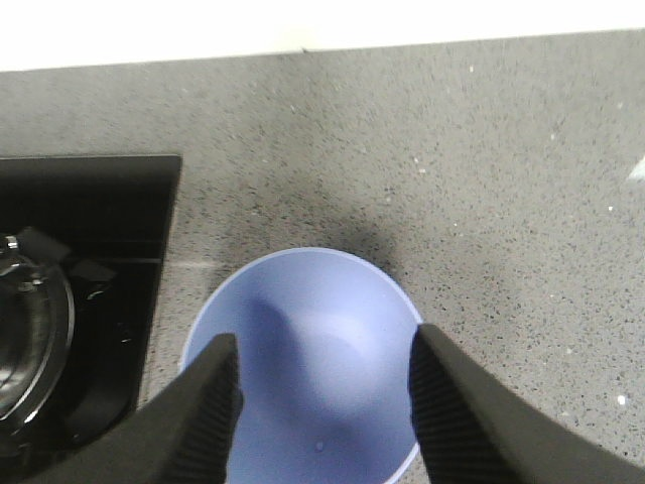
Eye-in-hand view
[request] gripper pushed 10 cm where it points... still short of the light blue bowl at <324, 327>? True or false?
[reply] True
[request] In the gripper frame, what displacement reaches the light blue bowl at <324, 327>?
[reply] Right: 0.1 cm, down: 11.7 cm and forward: 20.7 cm
